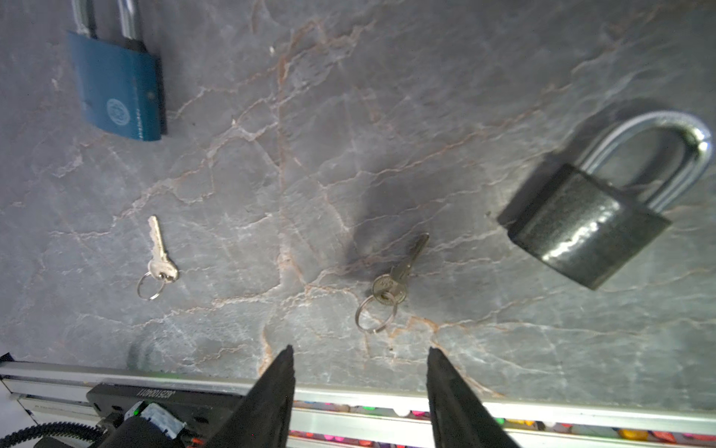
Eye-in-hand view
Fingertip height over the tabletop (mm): 32
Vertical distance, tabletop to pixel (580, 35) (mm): 0
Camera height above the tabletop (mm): 99
